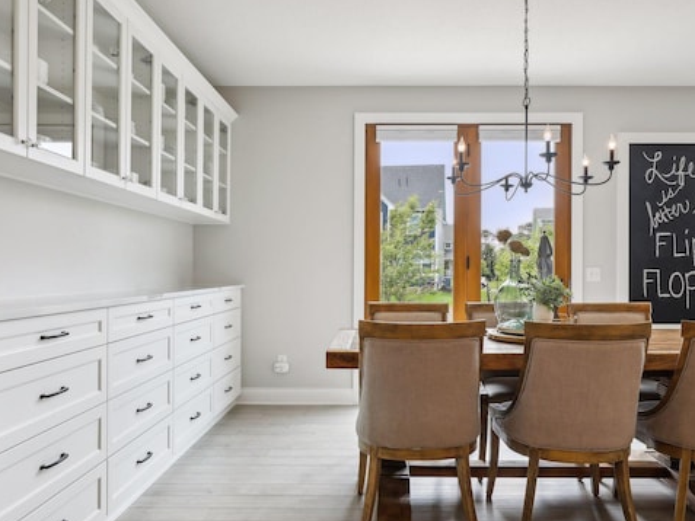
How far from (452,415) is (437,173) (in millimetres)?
2740

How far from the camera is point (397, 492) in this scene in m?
2.37

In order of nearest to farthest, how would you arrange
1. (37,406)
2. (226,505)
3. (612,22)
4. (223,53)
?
(37,406), (226,505), (612,22), (223,53)

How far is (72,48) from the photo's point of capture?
2209 millimetres

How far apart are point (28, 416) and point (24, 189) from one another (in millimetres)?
1143

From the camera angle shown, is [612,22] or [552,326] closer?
[552,326]

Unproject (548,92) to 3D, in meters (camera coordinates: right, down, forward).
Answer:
(1.64, -1.36, 4.32)

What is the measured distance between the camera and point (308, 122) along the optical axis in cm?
439

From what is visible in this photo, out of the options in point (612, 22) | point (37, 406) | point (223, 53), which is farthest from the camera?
point (223, 53)

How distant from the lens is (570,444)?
1997 millimetres

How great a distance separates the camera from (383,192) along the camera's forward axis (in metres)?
4.43

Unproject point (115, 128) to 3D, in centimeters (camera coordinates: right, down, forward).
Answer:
(-109, -62, 256)

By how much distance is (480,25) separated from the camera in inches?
129

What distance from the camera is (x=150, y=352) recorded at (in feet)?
8.64

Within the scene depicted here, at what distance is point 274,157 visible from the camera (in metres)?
4.39

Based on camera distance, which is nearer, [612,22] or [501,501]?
[501,501]

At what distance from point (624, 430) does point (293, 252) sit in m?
2.90

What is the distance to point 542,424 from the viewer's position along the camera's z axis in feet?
6.62

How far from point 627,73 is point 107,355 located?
159 inches

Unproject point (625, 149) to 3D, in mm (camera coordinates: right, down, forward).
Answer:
(2241, -895, 4244)

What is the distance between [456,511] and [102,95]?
2.47 meters

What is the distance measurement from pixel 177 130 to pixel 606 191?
327 cm

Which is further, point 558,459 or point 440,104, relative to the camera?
point 440,104
